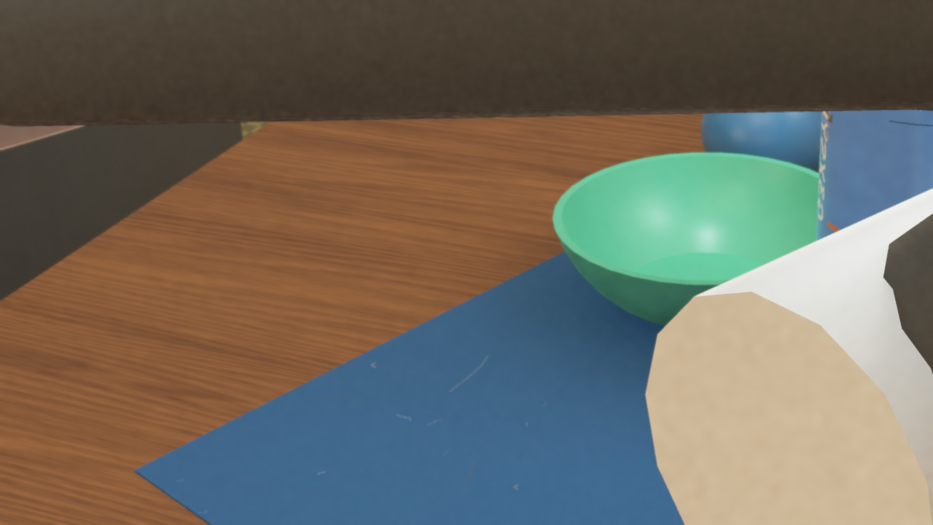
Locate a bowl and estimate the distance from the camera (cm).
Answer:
(683, 225), 58.8 cm

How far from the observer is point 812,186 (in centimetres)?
56.7

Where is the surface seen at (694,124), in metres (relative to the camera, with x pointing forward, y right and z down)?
(0.707, 0.104, -0.063)

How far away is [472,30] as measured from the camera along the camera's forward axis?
23.4cm

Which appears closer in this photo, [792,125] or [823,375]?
[823,375]

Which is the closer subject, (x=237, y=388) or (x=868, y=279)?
(x=868, y=279)

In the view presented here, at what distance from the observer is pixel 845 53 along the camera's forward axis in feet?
0.644

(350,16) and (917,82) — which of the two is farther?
(350,16)

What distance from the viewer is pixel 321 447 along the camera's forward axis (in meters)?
0.489

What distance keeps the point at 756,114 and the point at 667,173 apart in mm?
43

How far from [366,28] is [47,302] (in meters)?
0.374

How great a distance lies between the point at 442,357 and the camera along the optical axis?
0.534 meters

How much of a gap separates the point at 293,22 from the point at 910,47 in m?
0.110

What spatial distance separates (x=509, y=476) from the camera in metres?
0.469

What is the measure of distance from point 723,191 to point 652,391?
1.077ft

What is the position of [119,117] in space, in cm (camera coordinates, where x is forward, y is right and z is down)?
(32.0, -7.2, -3.0)

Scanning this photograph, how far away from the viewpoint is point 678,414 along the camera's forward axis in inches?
10.49

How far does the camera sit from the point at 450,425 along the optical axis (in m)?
0.496
